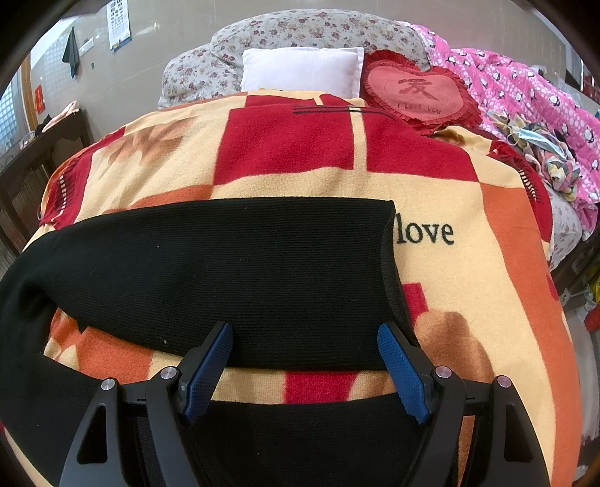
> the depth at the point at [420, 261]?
0.152 m
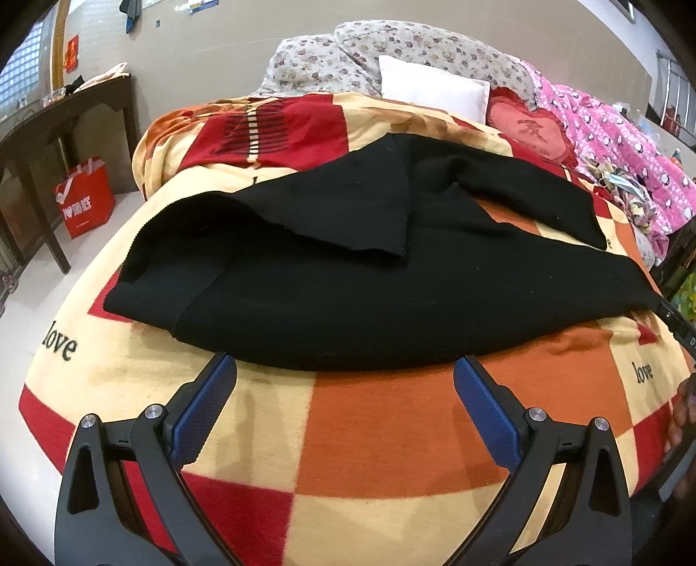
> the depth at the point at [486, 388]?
0.082 m
